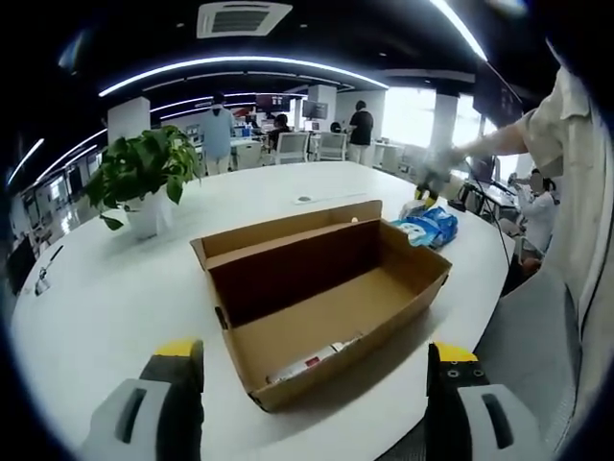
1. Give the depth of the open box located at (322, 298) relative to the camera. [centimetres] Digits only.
30.3
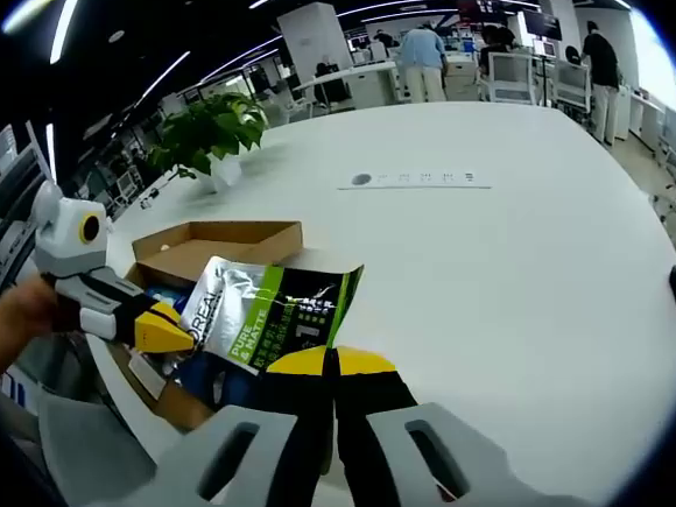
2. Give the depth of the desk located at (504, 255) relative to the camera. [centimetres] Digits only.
26.1
